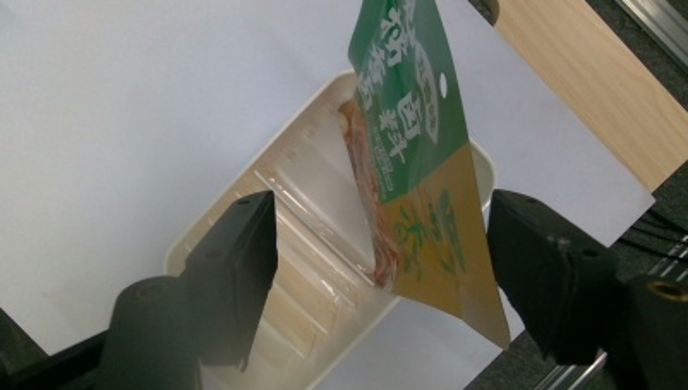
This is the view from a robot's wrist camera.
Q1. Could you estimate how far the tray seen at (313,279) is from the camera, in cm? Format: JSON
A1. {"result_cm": 33.5}

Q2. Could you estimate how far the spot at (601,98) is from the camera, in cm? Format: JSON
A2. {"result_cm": 36.0}

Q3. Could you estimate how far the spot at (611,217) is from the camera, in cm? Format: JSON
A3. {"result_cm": 33.8}

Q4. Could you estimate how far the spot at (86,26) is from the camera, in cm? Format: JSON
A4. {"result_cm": 33.6}

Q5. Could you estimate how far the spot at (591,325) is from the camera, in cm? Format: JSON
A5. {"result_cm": 6.7}

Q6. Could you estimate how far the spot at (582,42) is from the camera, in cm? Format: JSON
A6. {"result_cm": 35.9}

